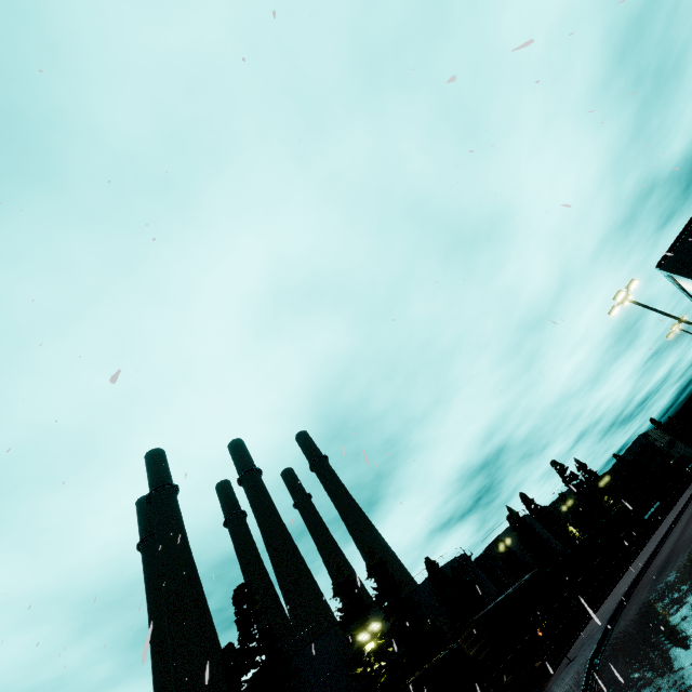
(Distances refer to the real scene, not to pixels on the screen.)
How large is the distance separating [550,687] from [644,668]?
43.2 ft

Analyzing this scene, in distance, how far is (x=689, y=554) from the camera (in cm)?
1983

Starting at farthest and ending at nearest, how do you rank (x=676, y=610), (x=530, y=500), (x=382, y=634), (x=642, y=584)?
(x=530, y=500) > (x=382, y=634) > (x=642, y=584) > (x=676, y=610)

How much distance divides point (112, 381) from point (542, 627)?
3203 cm

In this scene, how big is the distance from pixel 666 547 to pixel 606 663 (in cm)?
1884

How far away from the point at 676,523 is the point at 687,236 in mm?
36350

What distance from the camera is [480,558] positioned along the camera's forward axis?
6212cm

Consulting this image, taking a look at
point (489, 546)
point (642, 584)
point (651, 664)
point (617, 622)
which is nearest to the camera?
point (651, 664)

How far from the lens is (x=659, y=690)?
9578mm

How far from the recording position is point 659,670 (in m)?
10.6

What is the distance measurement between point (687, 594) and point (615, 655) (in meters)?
4.62

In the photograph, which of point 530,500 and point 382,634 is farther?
point 530,500

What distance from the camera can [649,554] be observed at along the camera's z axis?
3147 centimetres

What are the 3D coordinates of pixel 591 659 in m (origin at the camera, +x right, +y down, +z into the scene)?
(12.90, 16.41, 18.14)

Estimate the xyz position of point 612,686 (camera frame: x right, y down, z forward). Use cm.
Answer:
(1006, 1284, 1306)

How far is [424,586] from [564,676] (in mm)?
31931

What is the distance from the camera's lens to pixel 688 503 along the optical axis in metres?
42.4

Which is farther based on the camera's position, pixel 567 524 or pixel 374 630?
pixel 567 524

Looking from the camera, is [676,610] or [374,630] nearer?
[676,610]

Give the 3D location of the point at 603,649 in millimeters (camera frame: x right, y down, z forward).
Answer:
(13916, 16367, 18672)

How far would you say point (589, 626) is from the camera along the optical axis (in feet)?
86.0

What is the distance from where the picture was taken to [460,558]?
5228cm

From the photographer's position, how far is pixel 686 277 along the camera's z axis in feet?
50.9
